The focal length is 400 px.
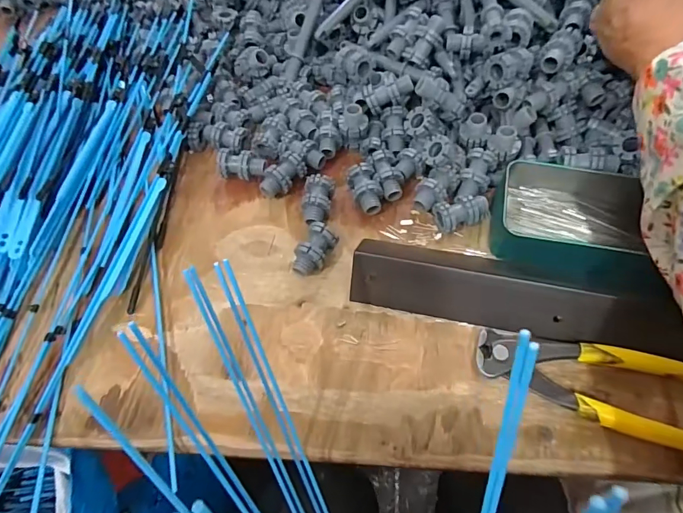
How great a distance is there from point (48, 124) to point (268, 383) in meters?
0.29

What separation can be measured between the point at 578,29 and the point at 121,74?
400 mm

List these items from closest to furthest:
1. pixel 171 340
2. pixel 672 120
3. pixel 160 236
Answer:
pixel 672 120
pixel 171 340
pixel 160 236

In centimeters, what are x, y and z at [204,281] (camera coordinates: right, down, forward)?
(-9.9, 1.8, 29.3)

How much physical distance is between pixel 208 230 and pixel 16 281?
137 mm

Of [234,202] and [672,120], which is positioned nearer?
[672,120]

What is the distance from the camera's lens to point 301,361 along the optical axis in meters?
0.27

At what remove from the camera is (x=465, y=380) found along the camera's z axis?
0.26 metres

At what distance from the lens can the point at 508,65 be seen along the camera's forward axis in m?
0.30

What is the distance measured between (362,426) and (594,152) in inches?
9.72

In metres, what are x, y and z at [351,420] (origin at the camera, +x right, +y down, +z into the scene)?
(0.006, 0.101, 0.249)

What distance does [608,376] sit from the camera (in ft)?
0.84

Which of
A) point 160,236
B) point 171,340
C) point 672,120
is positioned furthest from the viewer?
point 160,236

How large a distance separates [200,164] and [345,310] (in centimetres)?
18.4

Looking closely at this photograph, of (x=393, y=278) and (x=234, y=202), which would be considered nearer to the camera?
(x=393, y=278)

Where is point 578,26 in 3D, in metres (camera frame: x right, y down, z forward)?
(0.182, -0.177, 0.311)

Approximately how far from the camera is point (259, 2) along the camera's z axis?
1.315 feet

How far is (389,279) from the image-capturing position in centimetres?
27.1

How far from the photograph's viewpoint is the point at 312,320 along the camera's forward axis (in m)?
0.28

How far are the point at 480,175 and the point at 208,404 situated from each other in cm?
24.8

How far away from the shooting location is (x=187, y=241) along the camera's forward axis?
31.2cm

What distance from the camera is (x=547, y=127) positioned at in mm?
332

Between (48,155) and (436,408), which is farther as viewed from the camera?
(48,155)
